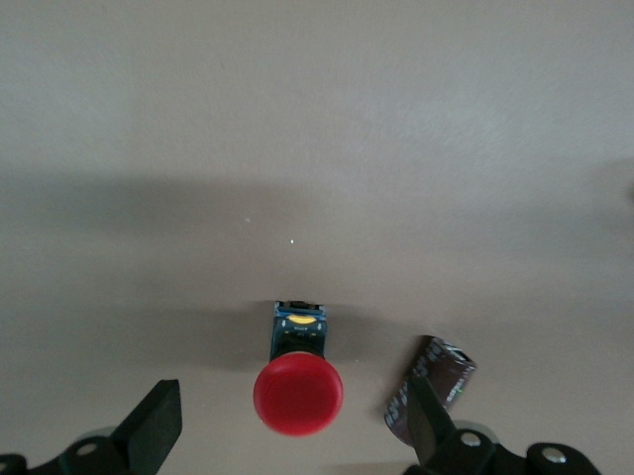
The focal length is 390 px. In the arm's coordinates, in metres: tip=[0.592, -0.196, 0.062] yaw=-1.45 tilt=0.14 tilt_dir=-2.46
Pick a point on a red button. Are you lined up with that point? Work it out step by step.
Red button: at (298, 390)
Spot straight below the gripper: (296, 386)
Offset right in the image ~ 0.001 m
Offset up in the image ~ 0.001 m
Image right, in the arm's axes = (cos(yaw), sin(yaw)) = (cos(-1.45), sin(-1.45)) = (0.121, -0.993)
Image up, in the arm's axes = (-sin(yaw), cos(yaw)) = (0.993, 0.121)
Move = offset right * image right + offset up * image up = 0.001 * (0.121, -0.993) + 0.001 * (0.993, 0.121) = (0.001, -0.001) m
Target = tip + move = (0.592, -0.196) + (0.001, -0.001) = (0.593, -0.197) m
Distance to move = sqrt(0.001**2 + (-0.001)**2) = 0.001 m
Lined up (within 0.02 m)? 0.001 < 0.02, so yes
